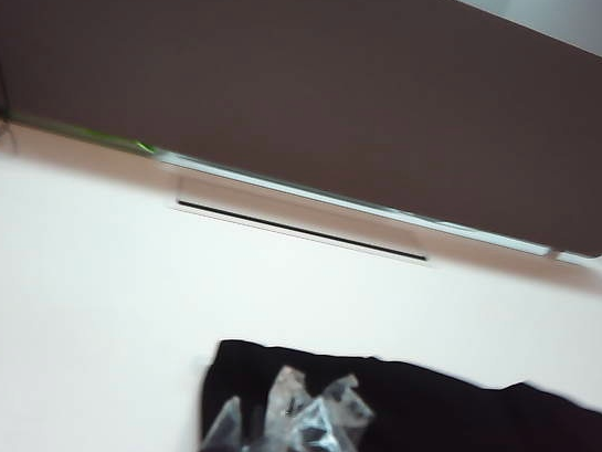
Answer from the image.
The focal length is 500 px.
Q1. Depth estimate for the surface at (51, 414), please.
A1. Approximately 32.3 cm.

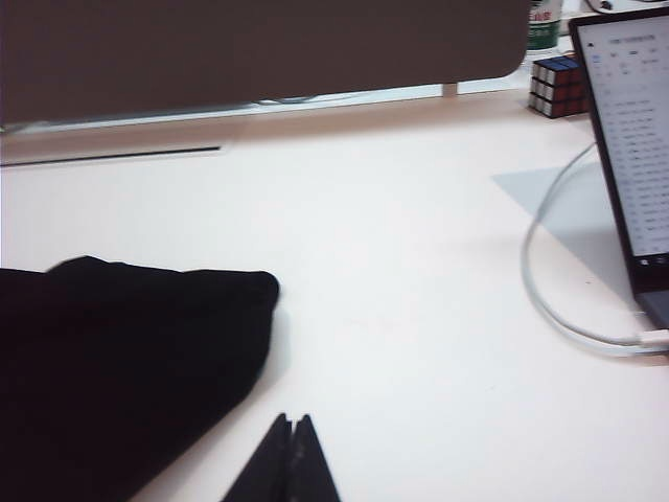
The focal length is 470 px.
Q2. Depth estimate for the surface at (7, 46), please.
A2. Approximately 67.4 cm.

